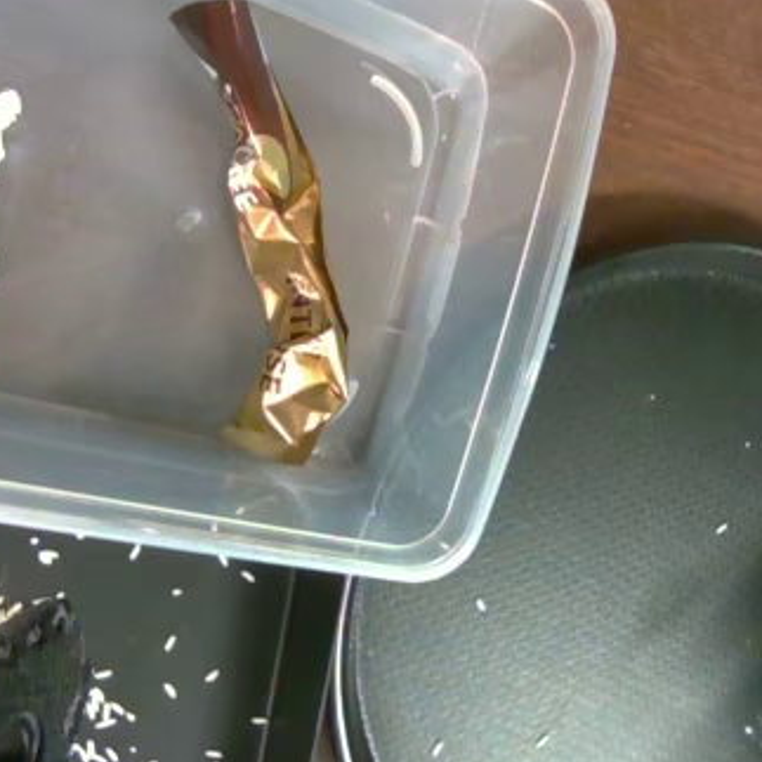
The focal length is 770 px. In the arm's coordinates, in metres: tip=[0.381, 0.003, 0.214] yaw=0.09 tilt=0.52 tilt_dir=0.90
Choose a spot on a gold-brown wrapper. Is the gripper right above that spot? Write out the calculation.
Gold-brown wrapper: at (298, 399)
Where the gripper would land: (260, 415)
Gap right in the image: about 0.014 m
Gap up in the image: about 0.006 m
Image right, in the arm's axes = (cos(yaw), sin(yaw)) = (cos(0.09), sin(0.09)) = (0.996, 0.090)
Image up, in the arm's axes = (-sin(yaw), cos(yaw)) = (-0.090, 0.996)
Move = gap right * image right + gap up * image up = 0.014 * (0.996, 0.090) + 0.006 * (-0.090, 0.996) = (0.013, 0.007) m
New position = tip + move = (0.381, 0.003) + (0.013, 0.007) = (0.394, 0.010) m
Length of the move = sqrt(0.013^2 + 0.007^2) = 0.015 m
Lined up (within 0.02 m)? 0.015 < 0.02, so yes
